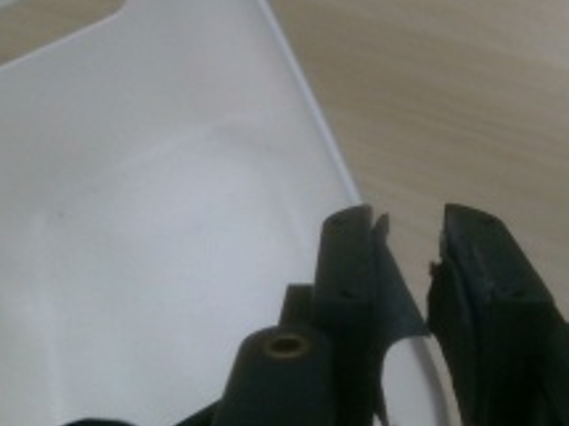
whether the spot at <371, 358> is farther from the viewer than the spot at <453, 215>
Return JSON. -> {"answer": false}
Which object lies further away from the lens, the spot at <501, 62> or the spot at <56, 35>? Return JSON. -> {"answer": "spot at <56, 35>"}
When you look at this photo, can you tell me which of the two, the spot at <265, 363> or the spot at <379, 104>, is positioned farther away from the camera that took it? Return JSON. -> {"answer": "spot at <379, 104>"}
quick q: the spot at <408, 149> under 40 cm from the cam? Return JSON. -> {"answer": true}
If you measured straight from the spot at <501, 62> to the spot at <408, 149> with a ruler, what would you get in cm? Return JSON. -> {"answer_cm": 7.5}
